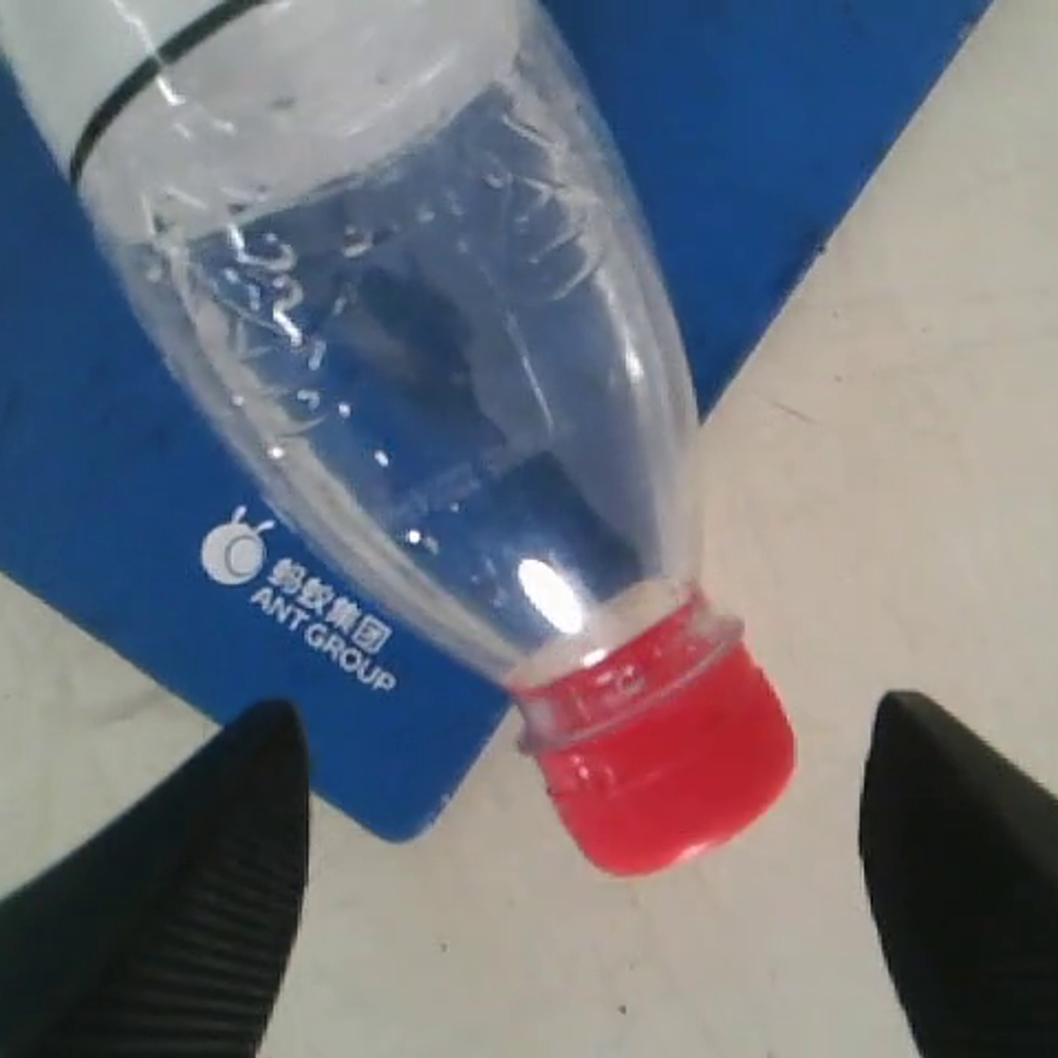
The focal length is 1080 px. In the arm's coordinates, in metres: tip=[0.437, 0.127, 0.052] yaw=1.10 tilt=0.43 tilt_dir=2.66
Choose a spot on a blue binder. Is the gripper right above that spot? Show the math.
Blue binder: at (45, 439)
Spot straight below the gripper: (599, 776)
Gap right in the picture ≈ -0.085 m
Gap up in the picture ≈ 0.042 m
Picture right, in the arm's axes = (cos(yaw), sin(yaw)) = (cos(1.10), sin(1.10)) = (0.454, 0.891)
Picture up, in the arm's axes = (-sin(yaw), cos(yaw)) = (-0.891, 0.454)
Move = gap right * picture right + gap up * picture up = -0.085 * (0.454, 0.891) + 0.042 * (-0.891, 0.454) = (-0.076, -0.057) m
Goal = tip + move = (0.437, 0.127) + (-0.076, -0.057) = (0.361, 0.070) m
Length of the move = sqrt((-0.076)^2 + (-0.057)^2) = 0.095 m
Lined up (within 0.02 m)? 0.095 >= 0.02, so no
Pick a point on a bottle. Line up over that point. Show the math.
Bottle: at (362, 208)
Spot straight below the gripper: (599, 776)
Gap right in the picture ≈ -0.030 m
Gap up in the picture ≈ 0.065 m
Picture right, in the arm's axes = (cos(yaw), sin(yaw)) = (cos(1.10), sin(1.10)) = (0.454, 0.891)
Picture up, in the arm's axes = (-sin(yaw), cos(yaw)) = (-0.891, 0.454)
Move = gap right * picture right + gap up * picture up = -0.030 * (0.454, 0.891) + 0.065 * (-0.891, 0.454) = (-0.072, 0.003) m
Goal = tip + move = (0.437, 0.127) + (-0.072, 0.003) = (0.365, 0.130) m
Length of the move = sqrt((-0.072)^2 + 0.003^2) = 0.072 m
Lined up before the move (within 0.02 m)? 0.072 >= 0.02, so no
